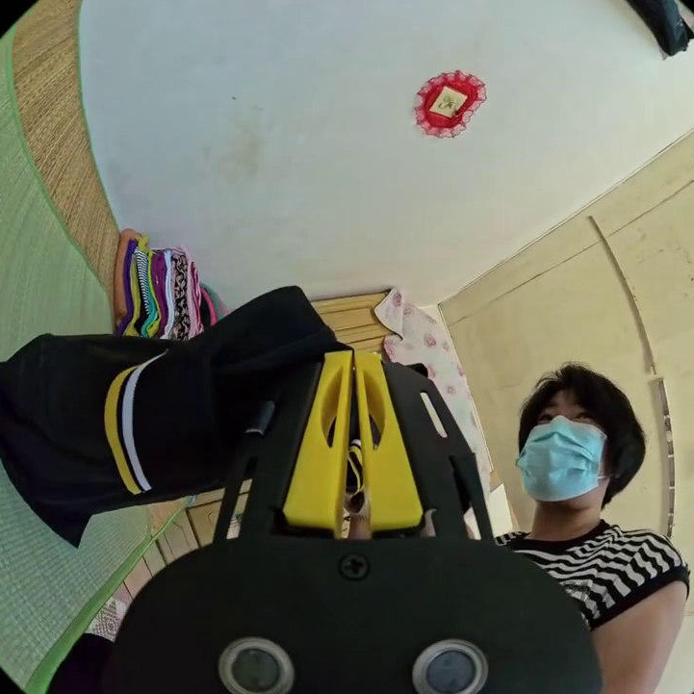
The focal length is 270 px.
1. Not the pixel distance, the real one: how far is the spot at (307,448) from the spot at (573,258)? Measure in cm.
226.0 cm
2. Depth estimate for the spot at (573,258), please. Measure in cm.
148.5 cm
3. Can you tell how far the spot at (358,128) is from the camera? Measure in cm.
66.7 cm
4. What depth does the camera see the spot at (307,448) at? Measure in cm.
7.6 cm
5. The spot at (246,141) vs the spot at (452,212): is the first one nearer the camera? True or false?
True
6. How far off is the spot at (111,328) from whoever took this picture? Measure in cm.
58.4 cm
